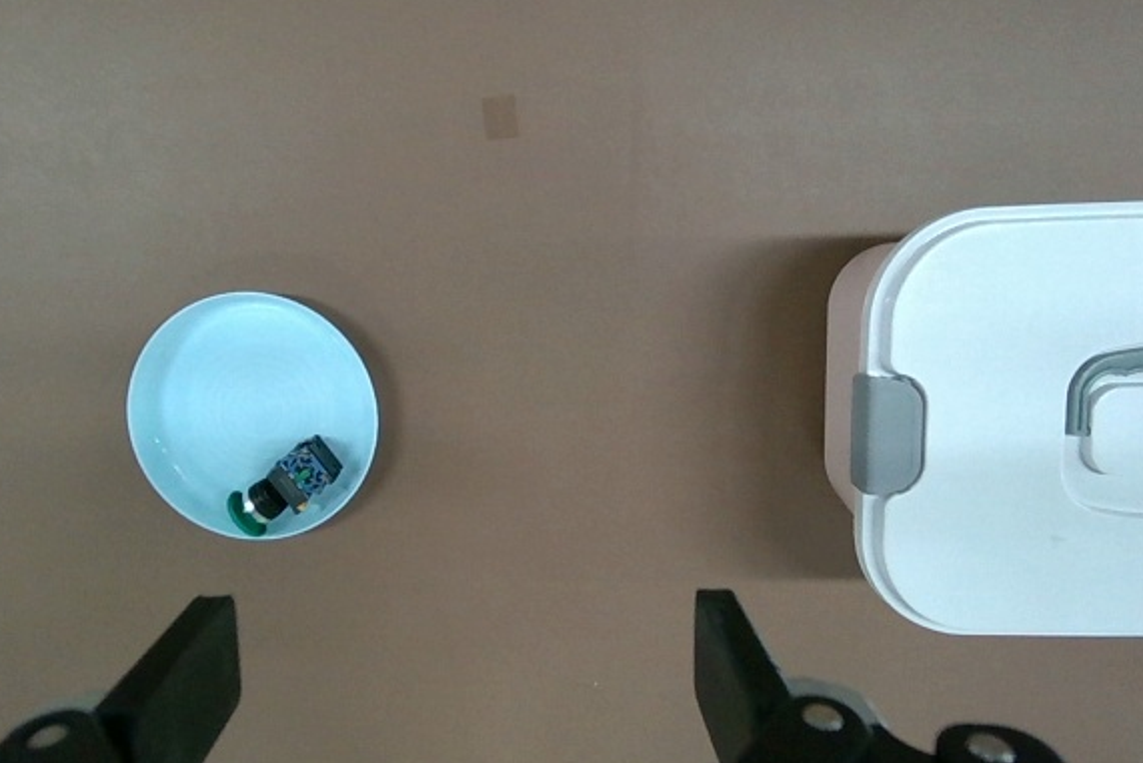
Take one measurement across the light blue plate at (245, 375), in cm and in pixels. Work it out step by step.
True span: about 18.6 cm
Edges: (129, 415), (377, 415)
Apparent span = 377 - 129 = 248 px
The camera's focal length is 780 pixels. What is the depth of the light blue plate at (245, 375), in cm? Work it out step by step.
Distance from the camera = focal length * true span / apparent span = 780 * 18.6 / 248 = 58.5 cm
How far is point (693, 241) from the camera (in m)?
0.552
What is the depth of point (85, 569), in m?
0.602
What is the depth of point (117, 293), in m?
0.575
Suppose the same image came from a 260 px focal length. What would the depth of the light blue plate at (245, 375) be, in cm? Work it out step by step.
Distance from the camera = focal length * true span / apparent span = 260 * 18.6 / 248 = 19.5 cm
